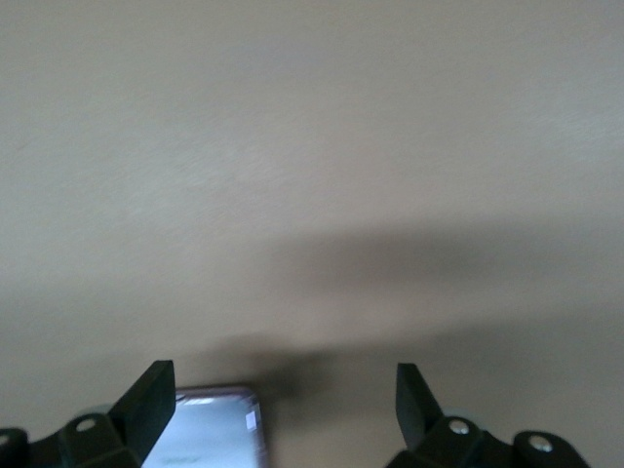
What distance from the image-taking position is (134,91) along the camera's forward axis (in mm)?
184

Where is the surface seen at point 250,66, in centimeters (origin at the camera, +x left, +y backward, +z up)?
(3.1, -18.2, 8.2)

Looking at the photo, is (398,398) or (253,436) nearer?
(398,398)

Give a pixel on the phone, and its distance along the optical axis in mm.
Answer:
(207,429), 176 mm

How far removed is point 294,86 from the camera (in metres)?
0.181

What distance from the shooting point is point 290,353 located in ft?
0.620

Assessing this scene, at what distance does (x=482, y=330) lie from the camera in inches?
7.29

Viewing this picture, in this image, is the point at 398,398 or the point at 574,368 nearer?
the point at 398,398

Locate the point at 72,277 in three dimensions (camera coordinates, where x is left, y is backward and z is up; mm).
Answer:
(123, -190, -21)

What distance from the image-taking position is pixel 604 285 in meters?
0.182

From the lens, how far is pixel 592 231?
7.12 inches

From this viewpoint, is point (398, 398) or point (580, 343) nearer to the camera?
point (398, 398)

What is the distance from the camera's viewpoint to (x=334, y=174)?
183 millimetres

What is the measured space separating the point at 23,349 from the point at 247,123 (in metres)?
0.163

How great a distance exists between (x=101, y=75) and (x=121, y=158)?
4.2 centimetres

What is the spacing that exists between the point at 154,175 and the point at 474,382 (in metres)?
0.189

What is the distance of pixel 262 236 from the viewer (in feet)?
0.610

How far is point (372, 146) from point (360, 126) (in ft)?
0.038
